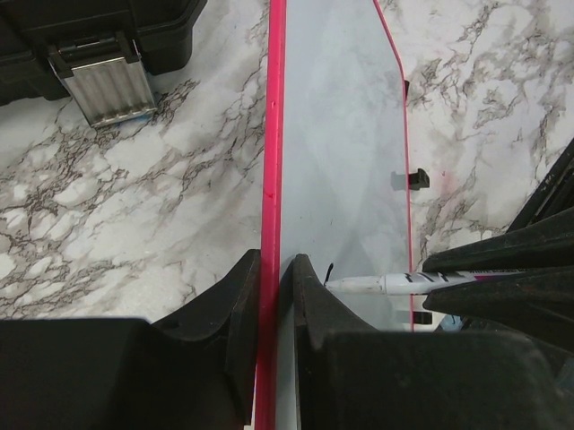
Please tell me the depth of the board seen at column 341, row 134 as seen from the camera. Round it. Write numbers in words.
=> Twenty-one centimetres.
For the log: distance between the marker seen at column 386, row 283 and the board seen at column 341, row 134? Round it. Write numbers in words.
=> Nine centimetres.
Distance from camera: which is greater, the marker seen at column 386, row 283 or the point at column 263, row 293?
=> The marker seen at column 386, row 283.
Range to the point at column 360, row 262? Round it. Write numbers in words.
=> Twenty-two centimetres.
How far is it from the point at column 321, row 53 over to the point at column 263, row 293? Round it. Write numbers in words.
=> Thirteen centimetres.
